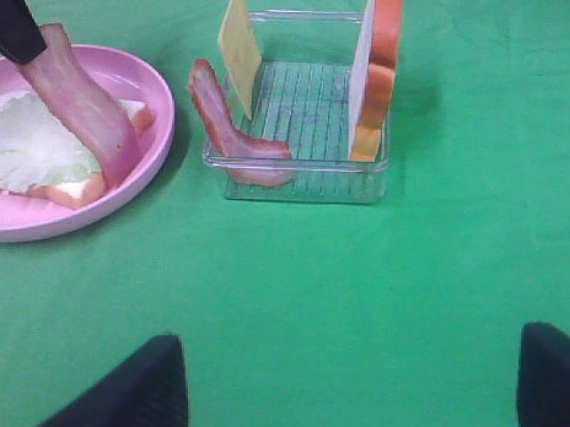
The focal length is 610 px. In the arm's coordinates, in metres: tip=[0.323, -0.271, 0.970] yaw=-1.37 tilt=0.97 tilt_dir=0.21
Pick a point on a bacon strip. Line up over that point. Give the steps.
Bacon strip: at (90, 112)
Going straight down, the gripper lands: below the image
Error right in the image: about -0.178 m
Error up in the image: about 0.272 m
Image right, in the arm's axes = (cos(yaw), sin(yaw)) = (cos(-1.37), sin(-1.37)) = (0.199, -0.980)
Image up, in the arm's axes = (-sin(yaw), cos(yaw)) = (0.980, 0.199)
Move = error right * image right + error up * image up = -0.178 * (0.199, -0.980) + 0.272 * (0.980, 0.199) = (0.231, 0.229) m
Target = tip + move = (0.323, -0.271) + (0.231, 0.229) = (0.554, -0.042) m
Length of the move = sqrt(0.231^2 + 0.229^2) = 0.325 m
Lined up before the move (within 0.02 m)? 0.325 >= 0.02, so no
